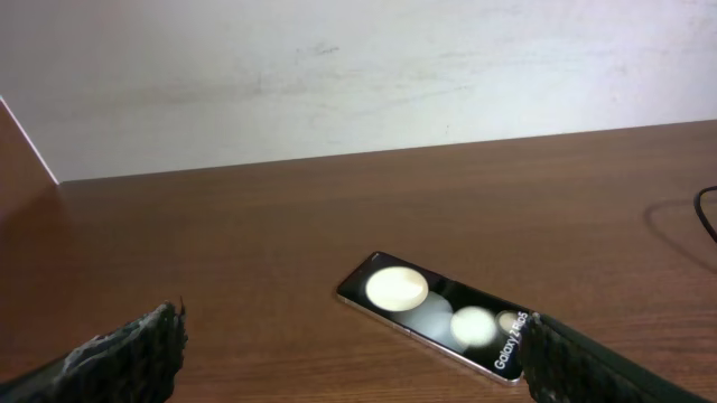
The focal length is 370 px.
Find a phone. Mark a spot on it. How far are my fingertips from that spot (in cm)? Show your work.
Where the fingertips would meet: pixel (355, 330), depth ≈ 9.5 cm
Phone: pixel (459, 319), depth ≈ 30.0 cm
Forward = object depth - fingertip depth = 30.0 - 9.5 = 20.5 cm
Right of the fingertips ≈ 8.4 cm
Down from the fingertips ≈ 6.3 cm
Straight-line distance = √(forward² + right² + down²) = √(20.5² + 8.4² + 6.3²) = 23.0 cm
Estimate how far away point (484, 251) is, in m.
0.37
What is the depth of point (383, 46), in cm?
53.8
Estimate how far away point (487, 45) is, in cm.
53.7
